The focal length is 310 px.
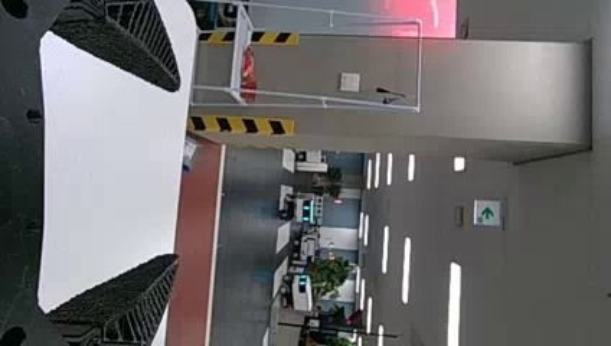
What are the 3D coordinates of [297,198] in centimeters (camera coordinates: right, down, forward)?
(-18.8, 61.6, 727.1)

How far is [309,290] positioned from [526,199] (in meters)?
5.424

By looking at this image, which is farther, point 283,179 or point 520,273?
point 283,179

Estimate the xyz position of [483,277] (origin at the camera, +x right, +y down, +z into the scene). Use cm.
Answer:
(183.0, 109.0, 318.7)

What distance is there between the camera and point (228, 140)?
267.2 cm

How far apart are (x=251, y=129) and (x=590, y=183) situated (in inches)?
86.51

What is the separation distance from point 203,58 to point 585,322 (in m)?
3.008

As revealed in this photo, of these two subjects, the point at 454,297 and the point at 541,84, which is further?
the point at 454,297

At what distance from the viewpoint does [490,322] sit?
118.01 inches

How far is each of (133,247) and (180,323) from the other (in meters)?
2.464

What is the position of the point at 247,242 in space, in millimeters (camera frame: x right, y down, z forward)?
(-793, 965, 4230)

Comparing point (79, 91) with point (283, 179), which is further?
point (283, 179)

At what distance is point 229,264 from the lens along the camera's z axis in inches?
139.91

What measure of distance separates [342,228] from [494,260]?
6.611m

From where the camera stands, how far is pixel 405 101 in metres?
2.046

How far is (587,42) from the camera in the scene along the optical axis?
78.61 inches

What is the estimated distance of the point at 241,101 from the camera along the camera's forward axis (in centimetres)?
202.8

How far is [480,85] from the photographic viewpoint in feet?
6.631

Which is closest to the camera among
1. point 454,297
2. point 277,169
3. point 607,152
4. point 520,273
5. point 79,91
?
point 79,91

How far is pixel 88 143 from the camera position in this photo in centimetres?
35.4

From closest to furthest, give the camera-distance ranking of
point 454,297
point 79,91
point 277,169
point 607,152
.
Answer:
point 79,91
point 607,152
point 454,297
point 277,169

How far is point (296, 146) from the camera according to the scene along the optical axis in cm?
267.5

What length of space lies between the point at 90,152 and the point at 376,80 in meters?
1.965
